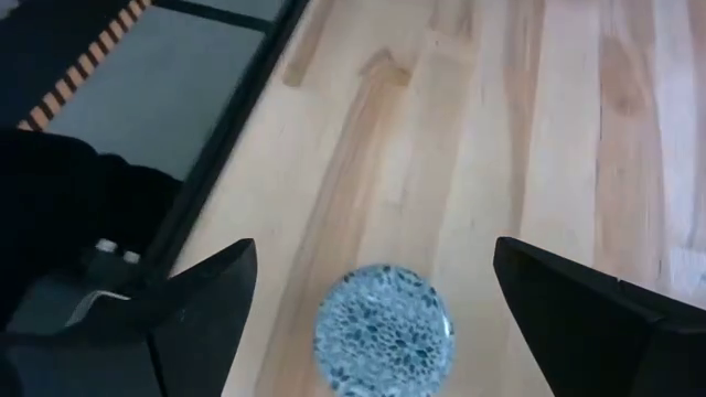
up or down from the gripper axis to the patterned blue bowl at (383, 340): down
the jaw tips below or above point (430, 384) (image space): above
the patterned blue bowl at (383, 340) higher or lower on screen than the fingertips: lower
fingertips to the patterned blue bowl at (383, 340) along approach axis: 25 millimeters
